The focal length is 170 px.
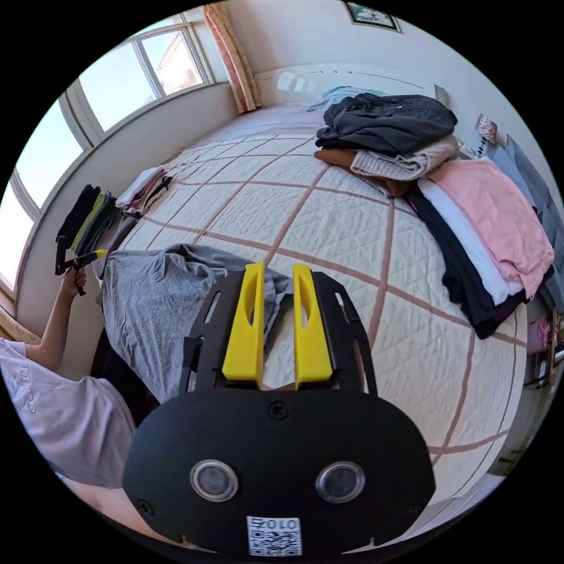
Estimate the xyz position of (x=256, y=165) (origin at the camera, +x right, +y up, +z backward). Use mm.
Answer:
(-90, 407, -456)

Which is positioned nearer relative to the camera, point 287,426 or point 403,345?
point 287,426

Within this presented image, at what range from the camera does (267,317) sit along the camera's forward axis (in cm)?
21.4

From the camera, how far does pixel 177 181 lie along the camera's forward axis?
22.12 inches

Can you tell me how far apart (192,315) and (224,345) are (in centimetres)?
21.1

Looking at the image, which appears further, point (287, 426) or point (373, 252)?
point (373, 252)

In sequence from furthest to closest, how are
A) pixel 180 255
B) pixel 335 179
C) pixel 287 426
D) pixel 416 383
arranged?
pixel 335 179, pixel 180 255, pixel 416 383, pixel 287 426

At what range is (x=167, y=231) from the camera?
39.1 centimetres

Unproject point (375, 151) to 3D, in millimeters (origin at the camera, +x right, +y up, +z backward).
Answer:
(195, 290, -245)

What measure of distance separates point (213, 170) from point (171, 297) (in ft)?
1.763

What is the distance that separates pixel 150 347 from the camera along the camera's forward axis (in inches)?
9.43

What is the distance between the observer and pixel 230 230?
33.1 centimetres

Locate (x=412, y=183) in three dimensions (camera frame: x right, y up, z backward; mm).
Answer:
(268, 218, -238)

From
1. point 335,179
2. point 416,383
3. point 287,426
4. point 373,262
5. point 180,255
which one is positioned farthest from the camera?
point 335,179

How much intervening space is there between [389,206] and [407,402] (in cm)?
36.0

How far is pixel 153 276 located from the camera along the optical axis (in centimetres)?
29.3

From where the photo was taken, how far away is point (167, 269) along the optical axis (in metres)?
0.286

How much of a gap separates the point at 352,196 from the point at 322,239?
0.151m

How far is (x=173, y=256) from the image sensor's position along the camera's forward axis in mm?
285

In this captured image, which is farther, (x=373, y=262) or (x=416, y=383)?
(x=373, y=262)

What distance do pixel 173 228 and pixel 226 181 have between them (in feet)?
0.724

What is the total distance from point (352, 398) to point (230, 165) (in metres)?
0.708

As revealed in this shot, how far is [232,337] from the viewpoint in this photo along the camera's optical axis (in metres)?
0.071
